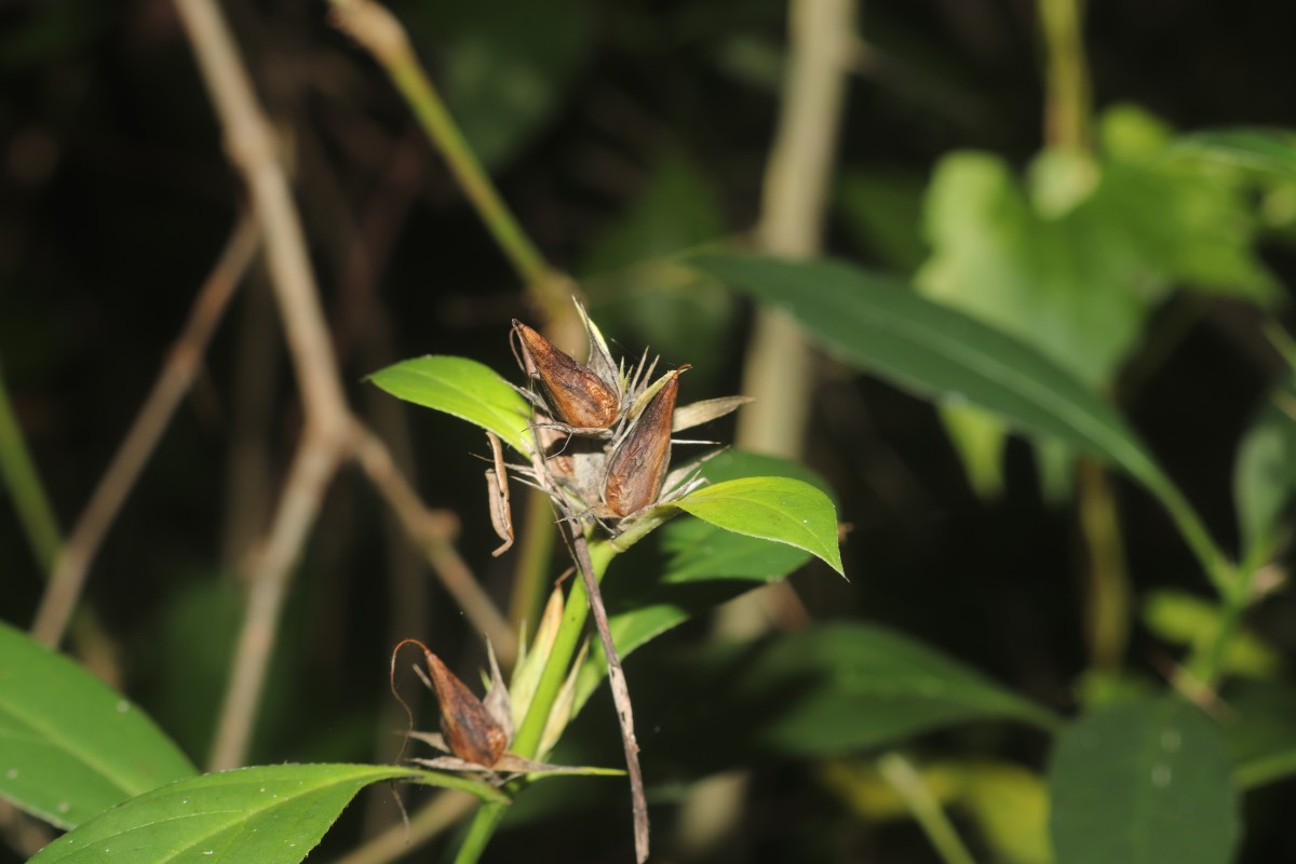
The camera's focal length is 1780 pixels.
### Is the gap between the camera and the brown seed capsule at (x=643, y=455) smaller than 300 mm? (Y/N)
Y

### i need the depth for the spot at pixel (x=638, y=482)
In millimetres, please. Answer in a sentence.
The camera sees the spot at pixel (x=638, y=482) at a depth of 201 mm.

### How far do you reckon the spot at pixel (x=536, y=730) is from the brown seed capsule at (x=643, y=455) in millimetres? Answer in a sentence.
distance from the spot at pixel (x=536, y=730) to the brown seed capsule at (x=643, y=455) is roughly 39 mm

### Give the depth of the spot at pixel (x=536, y=730) relative to the camera. In millimetres, please. Answer in a sentence.
The spot at pixel (x=536, y=730) has a depth from the camera of 215 mm.

